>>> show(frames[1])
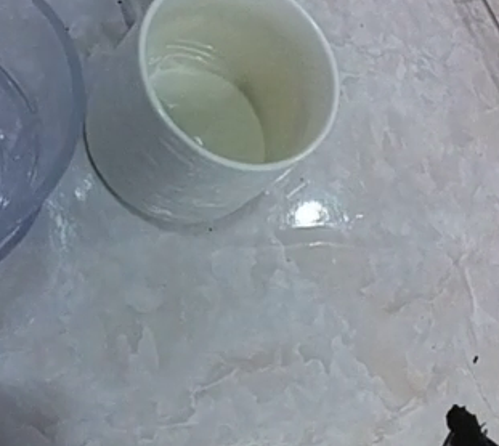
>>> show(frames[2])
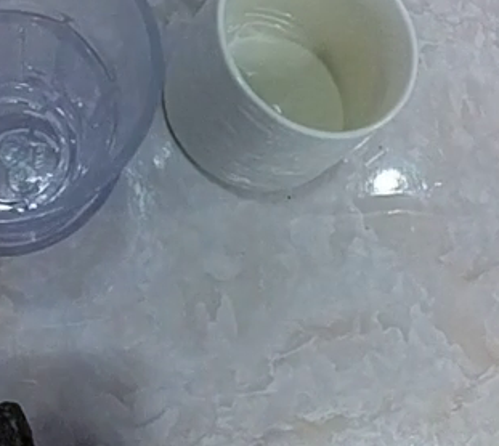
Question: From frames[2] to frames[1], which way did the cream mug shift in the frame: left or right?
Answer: Left.

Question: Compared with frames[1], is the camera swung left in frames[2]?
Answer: Yes.

